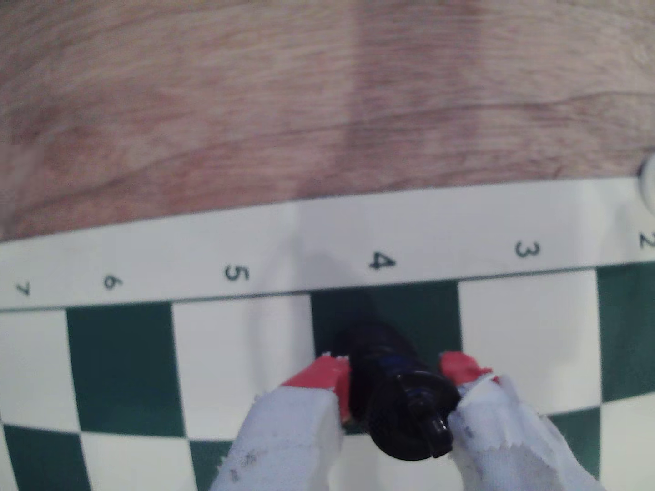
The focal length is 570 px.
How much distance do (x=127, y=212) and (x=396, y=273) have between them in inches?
3.01

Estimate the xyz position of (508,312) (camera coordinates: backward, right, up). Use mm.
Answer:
(-136, 45, -17)

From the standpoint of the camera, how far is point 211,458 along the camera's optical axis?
0.454 ft

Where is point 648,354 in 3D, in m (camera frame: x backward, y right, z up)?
(-0.131, 0.087, -0.030)

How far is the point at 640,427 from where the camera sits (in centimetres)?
12.8

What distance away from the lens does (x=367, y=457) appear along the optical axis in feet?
0.443

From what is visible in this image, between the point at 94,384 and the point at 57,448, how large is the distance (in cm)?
2.9

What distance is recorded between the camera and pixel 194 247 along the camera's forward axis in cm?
14.5

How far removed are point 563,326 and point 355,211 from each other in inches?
2.44

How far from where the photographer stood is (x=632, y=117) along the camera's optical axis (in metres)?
0.139

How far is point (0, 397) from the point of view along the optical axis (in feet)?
0.480

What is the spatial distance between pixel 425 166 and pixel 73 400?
12.2 centimetres

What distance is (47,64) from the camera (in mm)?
158

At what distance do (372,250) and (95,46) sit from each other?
0.370 ft

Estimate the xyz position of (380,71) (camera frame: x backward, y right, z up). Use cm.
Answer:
(-14.6, 1.4, 4.8)

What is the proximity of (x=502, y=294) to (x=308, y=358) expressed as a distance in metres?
0.052

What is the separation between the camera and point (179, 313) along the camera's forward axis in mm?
143

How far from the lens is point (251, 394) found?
140 mm
